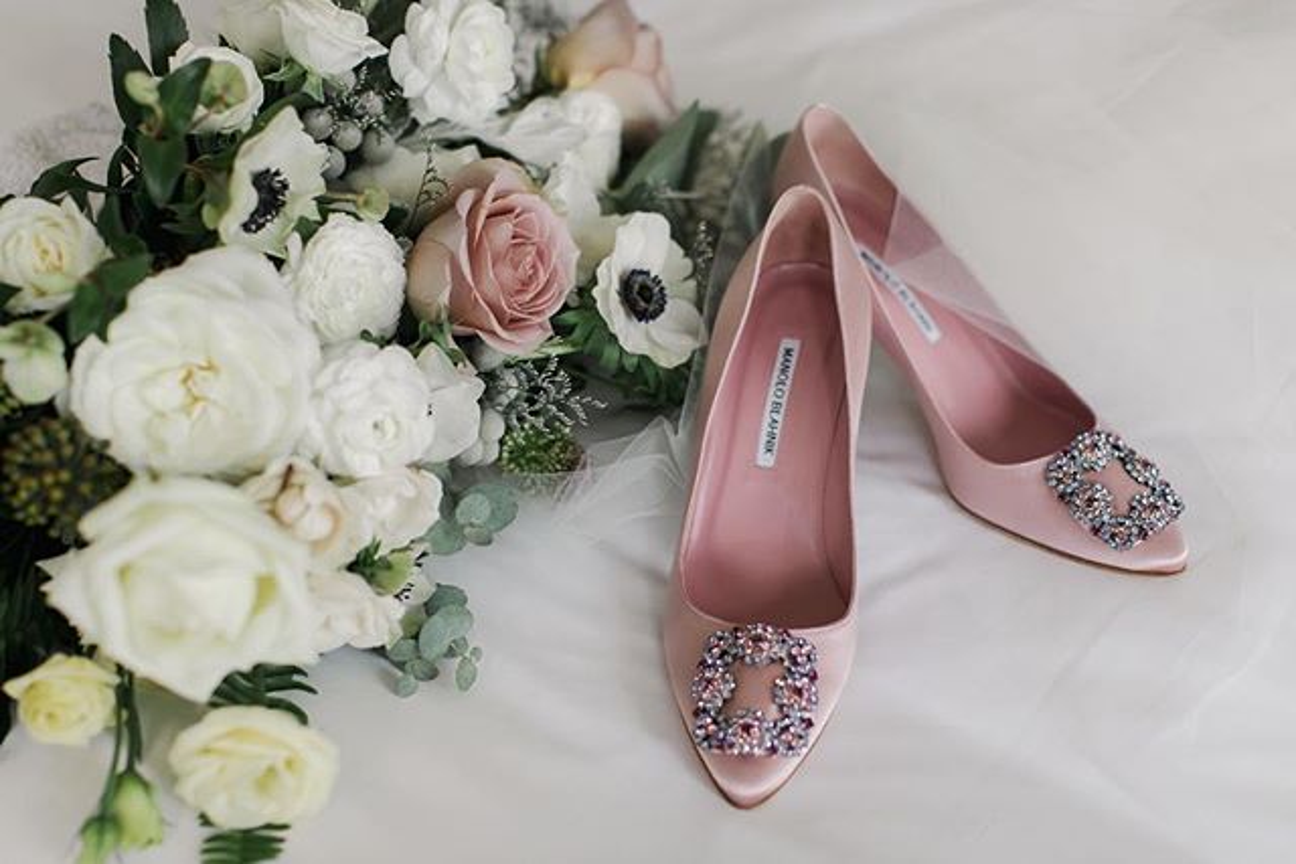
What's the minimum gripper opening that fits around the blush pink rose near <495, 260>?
The blush pink rose near <495, 260>: about 6.6 cm.

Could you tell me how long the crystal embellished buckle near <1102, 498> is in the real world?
close to 4.7 cm

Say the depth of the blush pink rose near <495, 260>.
Roughly 68.5 cm from the viewpoint.

